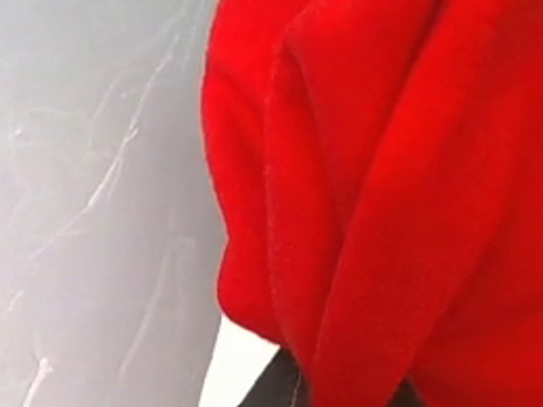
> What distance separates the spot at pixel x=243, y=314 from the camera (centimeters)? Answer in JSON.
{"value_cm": 14.2}
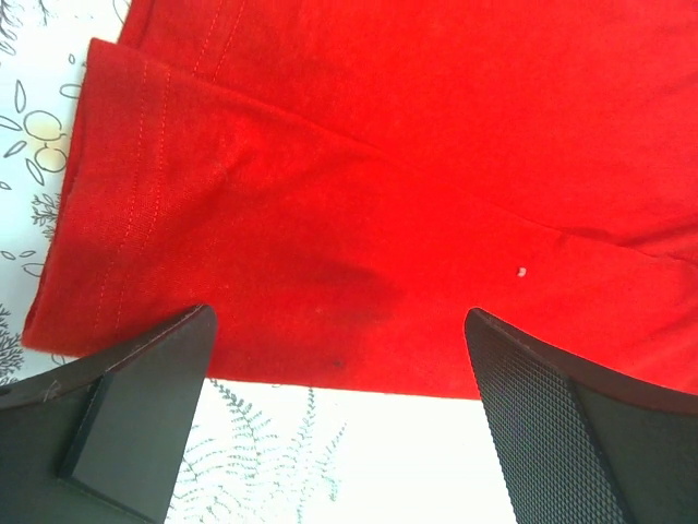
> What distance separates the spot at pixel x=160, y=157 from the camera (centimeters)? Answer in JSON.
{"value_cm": 13.9}
